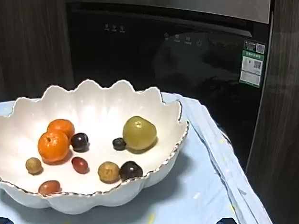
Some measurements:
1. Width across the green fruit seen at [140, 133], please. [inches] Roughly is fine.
The width across the green fruit seen at [140, 133] works out to 2in.
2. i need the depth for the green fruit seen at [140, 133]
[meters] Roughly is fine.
The range from the camera to the green fruit seen at [140, 133] is 0.41m.
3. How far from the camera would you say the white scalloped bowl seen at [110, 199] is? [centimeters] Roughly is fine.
The distance between the lens and the white scalloped bowl seen at [110, 199] is 30cm.
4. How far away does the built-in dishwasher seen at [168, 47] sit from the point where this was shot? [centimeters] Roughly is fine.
From the lens, the built-in dishwasher seen at [168, 47] is about 62cm away.
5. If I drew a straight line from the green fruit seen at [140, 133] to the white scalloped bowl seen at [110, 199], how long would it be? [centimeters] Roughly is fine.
The vector from the green fruit seen at [140, 133] to the white scalloped bowl seen at [110, 199] has a length of 14cm.
